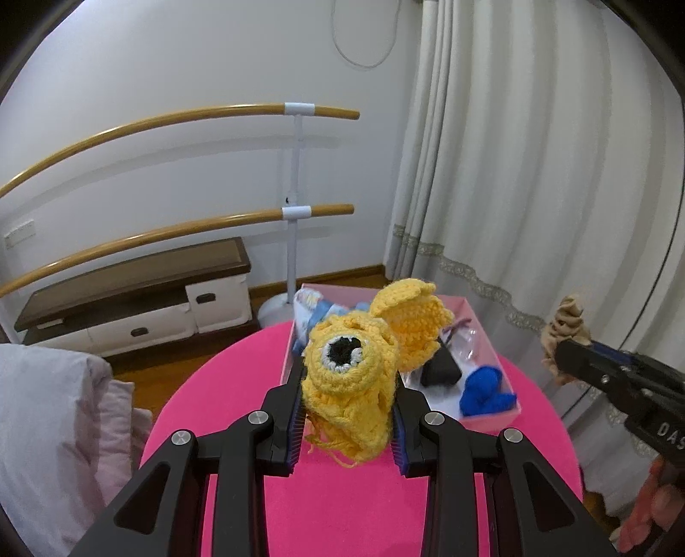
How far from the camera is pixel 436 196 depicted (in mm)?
1308

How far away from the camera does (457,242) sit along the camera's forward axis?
128.0 cm

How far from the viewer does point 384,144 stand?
1475 millimetres

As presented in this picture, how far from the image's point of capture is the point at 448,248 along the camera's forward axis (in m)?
1.336

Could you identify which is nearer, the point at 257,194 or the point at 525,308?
the point at 525,308

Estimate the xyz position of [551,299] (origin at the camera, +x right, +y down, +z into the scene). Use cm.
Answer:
(90.9, 1.9, 91.3)

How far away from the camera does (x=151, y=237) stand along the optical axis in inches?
35.72

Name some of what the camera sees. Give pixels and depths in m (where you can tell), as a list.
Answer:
- pale cushion [56,429]
- pink round table [223,386]: 0.327 m
- ballet barre stand [296,206]: 1.195 m
- yellow crochet toy [349,377]: 0.086 m
- pink box [492,422]: 0.278 m
- low dark-topped cabinet [137,296]: 0.980 m

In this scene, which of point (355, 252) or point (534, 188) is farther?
point (355, 252)

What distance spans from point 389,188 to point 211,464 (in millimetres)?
1843

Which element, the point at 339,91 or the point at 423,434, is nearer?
the point at 423,434

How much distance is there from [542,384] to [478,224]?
0.851 metres

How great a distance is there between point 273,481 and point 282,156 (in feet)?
4.671

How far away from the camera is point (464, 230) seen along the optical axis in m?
1.234

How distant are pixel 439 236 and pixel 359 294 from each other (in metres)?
1.159

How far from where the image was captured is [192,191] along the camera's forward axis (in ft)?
3.773

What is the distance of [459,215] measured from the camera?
4.014ft

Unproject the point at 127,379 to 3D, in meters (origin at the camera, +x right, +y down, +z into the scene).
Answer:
(-1.184, 0.463, 1.061)
